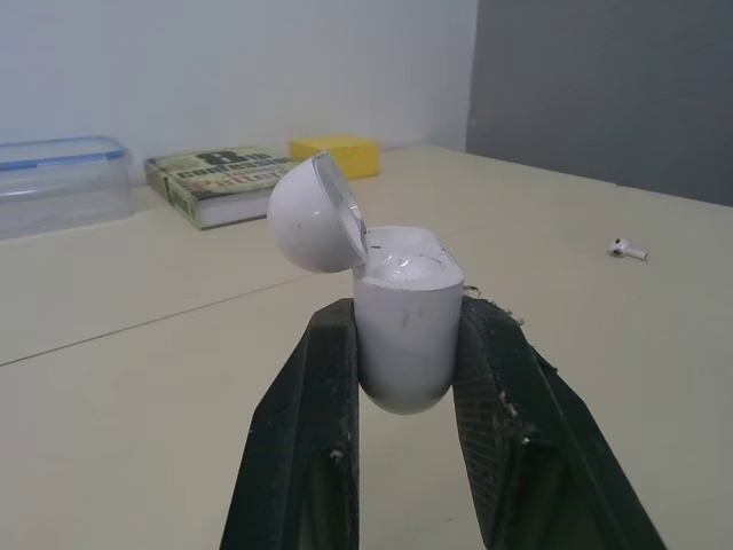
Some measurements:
### how far away is the lid at (312,213) from the camera in this shot
Measure in cm. Reply in plain English.
Somewhere near 7.4 cm.

### Estimate depth: the case at (401,334). Measure in cm. Reply in plain English.
The camera is 7.7 cm from the case at (401,334).

### What distance is there between the lid at (312,213) and the spot at pixel (455,291) in cm? Reply in plain English.
Around 2.8 cm.

### How distant is the case at (401,334) from the spot at pixel (164,185) in cm? Reply in plain English.
My estimate is 53.9 cm.

### the depth at the spot at pixel (89,199) in cm? Reply in plain English.
That's 46.2 cm.

### From the camera's point of view, is the spot at pixel (195,185) or the spot at pixel (601,442) farther away? Reply in plain English.
That's the spot at pixel (195,185).

